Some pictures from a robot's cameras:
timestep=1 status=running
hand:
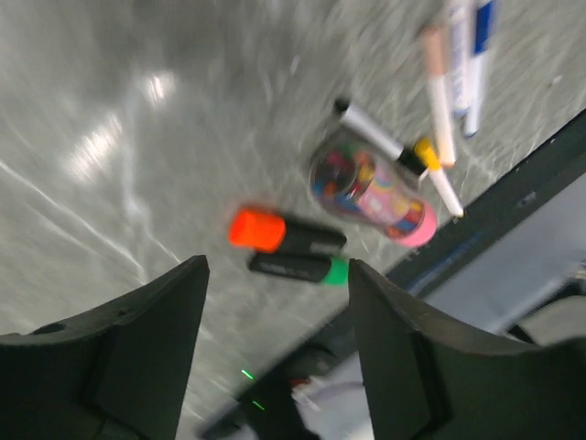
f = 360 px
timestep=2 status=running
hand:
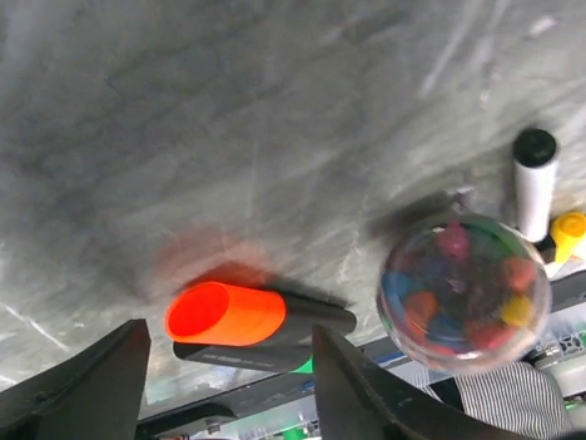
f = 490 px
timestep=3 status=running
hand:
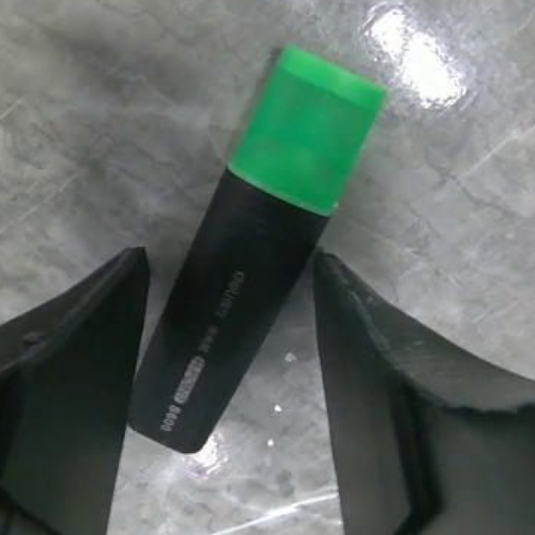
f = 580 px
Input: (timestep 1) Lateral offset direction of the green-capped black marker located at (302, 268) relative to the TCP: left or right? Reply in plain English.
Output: To bring the tool in line with the green-capped black marker located at (302, 268), nudge it right.
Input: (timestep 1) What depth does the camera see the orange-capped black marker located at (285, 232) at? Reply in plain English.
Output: The orange-capped black marker located at (285, 232) sits 25.4 cm from the camera.
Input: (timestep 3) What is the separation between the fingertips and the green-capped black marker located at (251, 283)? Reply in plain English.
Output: The gap from the gripper tips to the green-capped black marker located at (251, 283) is around 1.5 cm.
